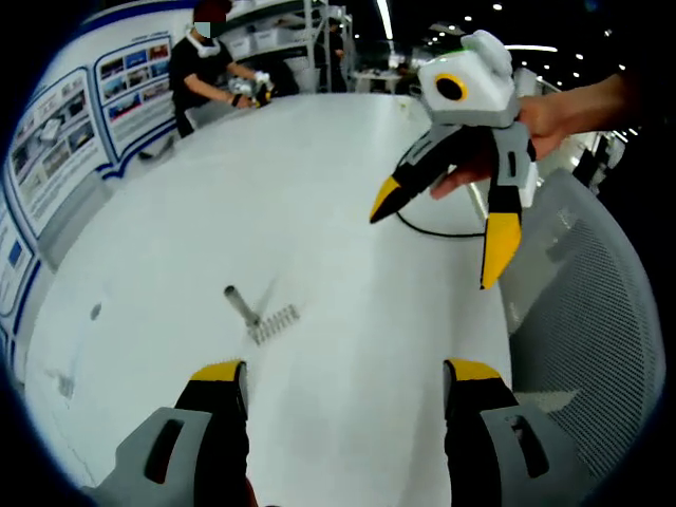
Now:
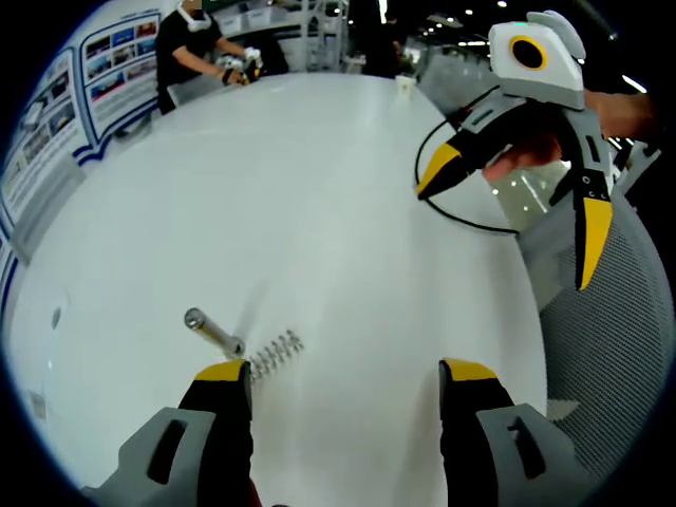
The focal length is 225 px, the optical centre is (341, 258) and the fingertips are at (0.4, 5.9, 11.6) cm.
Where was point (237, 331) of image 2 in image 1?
[255, 309]
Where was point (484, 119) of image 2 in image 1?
[422, 151]
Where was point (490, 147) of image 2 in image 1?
[429, 174]
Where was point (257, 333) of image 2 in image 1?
[270, 310]
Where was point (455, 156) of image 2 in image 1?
[396, 188]
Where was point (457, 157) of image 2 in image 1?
[398, 188]
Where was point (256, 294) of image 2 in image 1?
[270, 285]
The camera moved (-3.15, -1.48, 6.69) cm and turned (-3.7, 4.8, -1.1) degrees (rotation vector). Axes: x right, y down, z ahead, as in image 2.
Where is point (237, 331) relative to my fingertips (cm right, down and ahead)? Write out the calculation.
Match in image 1: (255, 309)
Lens distortion: too large to triangulate
Depth: about 14.1 cm
Right of the camera: about -7.4 cm
Down from the camera: about 5.2 cm
From the fingertips = (right, down, depth) - fingertips = (-7.4, 5.2, 14.1) - (0.4, 5.9, 11.6) = (-7.8, -0.7, 2.5) cm
Between the fingers? no
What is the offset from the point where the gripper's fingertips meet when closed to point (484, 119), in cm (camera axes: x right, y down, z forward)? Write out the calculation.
Match in image 1: (422, 151)
Lens distortion: too large to triangulate
Depth: about 12.1 cm
Right of the camera: about 10.9 cm
Down from the camera: about -10.6 cm
From the fingertips = (right, down, depth) - fingertips = (10.9, -10.6, 12.1) - (0.4, 5.9, 11.6) = (10.5, -16.5, 0.5) cm
Between the fingers? no
